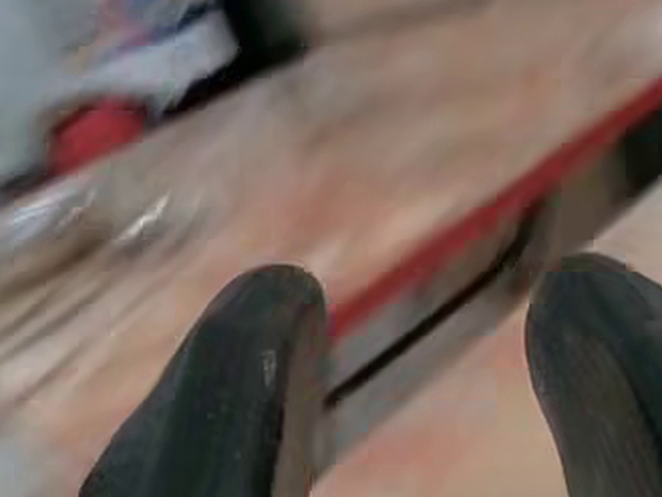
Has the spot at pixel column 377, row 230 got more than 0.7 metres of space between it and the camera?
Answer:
No.
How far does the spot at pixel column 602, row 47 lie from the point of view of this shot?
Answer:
The camera is 78.2 centimetres from the spot at pixel column 602, row 47.
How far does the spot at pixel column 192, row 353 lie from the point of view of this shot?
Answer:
The camera is 7.6 centimetres from the spot at pixel column 192, row 353.
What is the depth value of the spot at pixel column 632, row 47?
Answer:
The depth is 75.6 centimetres.
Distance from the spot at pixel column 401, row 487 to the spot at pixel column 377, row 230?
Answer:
Around 27.5 centimetres, point to point.
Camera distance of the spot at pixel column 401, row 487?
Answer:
Roughly 27.2 centimetres from the viewpoint.
